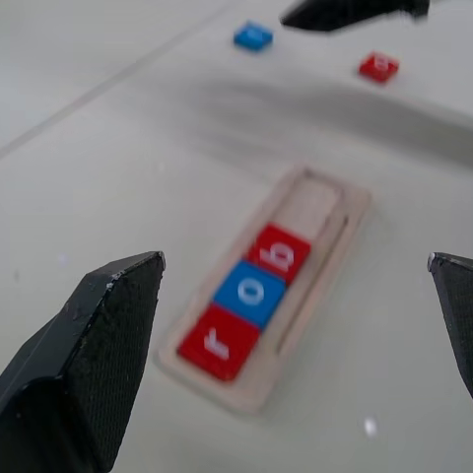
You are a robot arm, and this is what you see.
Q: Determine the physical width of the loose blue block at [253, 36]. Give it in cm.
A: 3.5
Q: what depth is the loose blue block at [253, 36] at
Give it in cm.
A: 38.3
